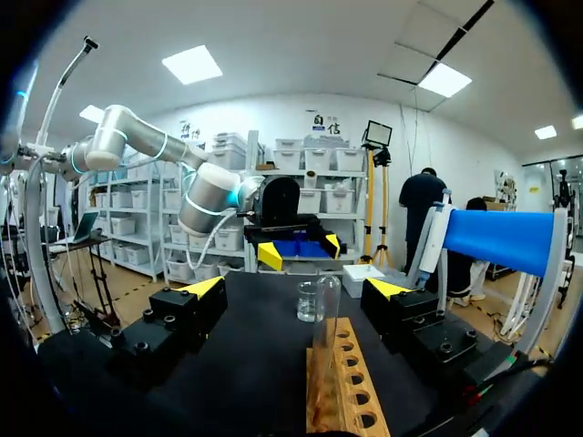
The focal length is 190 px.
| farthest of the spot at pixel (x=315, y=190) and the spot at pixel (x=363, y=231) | The spot at pixel (x=363, y=231). |
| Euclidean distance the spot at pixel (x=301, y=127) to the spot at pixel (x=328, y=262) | 1.75 m. |
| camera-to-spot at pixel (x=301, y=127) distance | 2.36 m. |
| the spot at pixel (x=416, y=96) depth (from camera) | 1.97 m. |
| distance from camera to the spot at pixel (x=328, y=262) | 2.19 m. |
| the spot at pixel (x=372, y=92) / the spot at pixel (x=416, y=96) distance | 0.70 m. |
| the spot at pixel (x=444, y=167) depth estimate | 2.28 m. |
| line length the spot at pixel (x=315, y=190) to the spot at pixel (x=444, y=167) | 2.26 m. |
